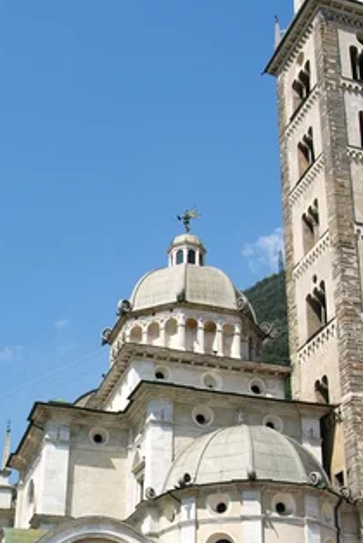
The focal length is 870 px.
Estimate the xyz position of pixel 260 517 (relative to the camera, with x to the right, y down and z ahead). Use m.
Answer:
(2.38, 7.51, 25.87)

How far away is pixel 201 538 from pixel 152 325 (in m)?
14.3

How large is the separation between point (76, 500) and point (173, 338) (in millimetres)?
9946

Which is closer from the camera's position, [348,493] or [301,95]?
[348,493]

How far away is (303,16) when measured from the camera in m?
41.3

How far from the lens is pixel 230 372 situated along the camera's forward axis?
34.9 metres

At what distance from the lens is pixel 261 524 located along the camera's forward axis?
84.8 ft

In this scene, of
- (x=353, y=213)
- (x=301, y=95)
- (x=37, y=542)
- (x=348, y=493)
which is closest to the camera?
(x=37, y=542)

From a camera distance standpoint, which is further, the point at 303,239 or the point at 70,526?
the point at 303,239

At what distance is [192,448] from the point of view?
94.5 ft

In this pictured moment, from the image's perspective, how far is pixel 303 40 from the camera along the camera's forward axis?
41707 mm

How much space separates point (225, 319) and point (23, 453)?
10.7 metres

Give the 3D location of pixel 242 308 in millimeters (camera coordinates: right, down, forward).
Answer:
(2829, 1715, 39978)

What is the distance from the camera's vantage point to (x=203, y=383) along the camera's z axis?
34.2m

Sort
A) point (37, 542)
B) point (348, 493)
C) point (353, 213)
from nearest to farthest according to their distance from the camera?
point (37, 542) < point (348, 493) < point (353, 213)

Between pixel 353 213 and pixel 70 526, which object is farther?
pixel 353 213

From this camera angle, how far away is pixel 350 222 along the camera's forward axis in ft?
116

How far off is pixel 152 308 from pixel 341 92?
1260 cm

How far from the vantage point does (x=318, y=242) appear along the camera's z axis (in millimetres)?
36805

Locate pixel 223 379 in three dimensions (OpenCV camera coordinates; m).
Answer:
(1.70, 4.35, 34.71)

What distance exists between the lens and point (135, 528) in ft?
89.2

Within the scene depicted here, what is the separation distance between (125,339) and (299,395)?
8.56 meters

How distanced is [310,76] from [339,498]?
20.6 metres
